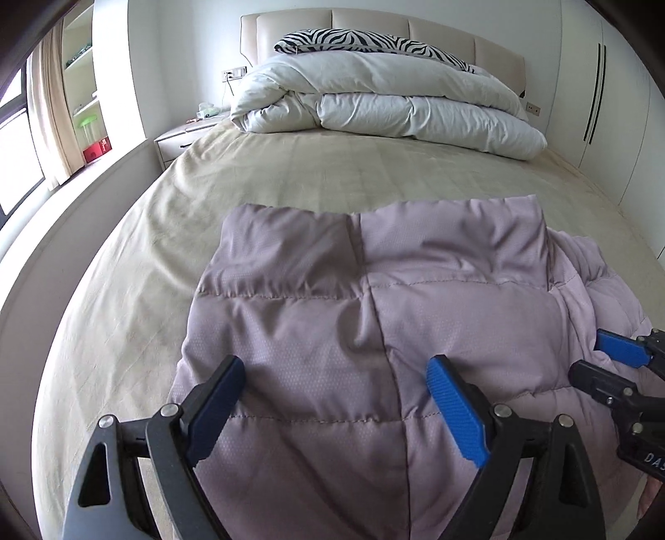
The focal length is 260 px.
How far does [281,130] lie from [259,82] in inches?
6.33

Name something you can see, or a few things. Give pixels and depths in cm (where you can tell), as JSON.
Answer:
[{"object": "zebra-print pillow", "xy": [366, 42]}, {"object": "mauve quilted puffer jacket", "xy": [374, 299], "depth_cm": 13.7}, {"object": "folded white duvet", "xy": [386, 104], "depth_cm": 52.6}, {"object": "nightstand", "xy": [183, 136], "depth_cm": 106.1}, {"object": "beige bed sheet", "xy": [290, 174], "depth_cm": 39.7}]

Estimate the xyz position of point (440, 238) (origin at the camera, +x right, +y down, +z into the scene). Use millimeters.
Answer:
(68, -31, 151)

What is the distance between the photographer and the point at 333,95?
0.533 metres

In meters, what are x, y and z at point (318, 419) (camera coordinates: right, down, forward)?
(-0.007, 0.058, 0.100)

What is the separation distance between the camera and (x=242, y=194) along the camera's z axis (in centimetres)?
35.2

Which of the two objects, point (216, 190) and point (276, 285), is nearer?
point (276, 285)

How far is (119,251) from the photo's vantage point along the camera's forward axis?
0.877ft

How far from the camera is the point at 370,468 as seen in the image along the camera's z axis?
8.5 cm

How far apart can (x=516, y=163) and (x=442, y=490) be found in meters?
0.845

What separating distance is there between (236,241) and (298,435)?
0.135 meters

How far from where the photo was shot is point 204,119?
1.173m

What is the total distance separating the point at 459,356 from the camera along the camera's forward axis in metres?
0.109

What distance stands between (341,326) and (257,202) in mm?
277

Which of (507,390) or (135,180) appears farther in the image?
(135,180)

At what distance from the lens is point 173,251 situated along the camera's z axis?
0.258 metres

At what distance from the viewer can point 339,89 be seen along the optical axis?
0.512 m

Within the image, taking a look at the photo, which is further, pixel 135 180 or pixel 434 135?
pixel 135 180
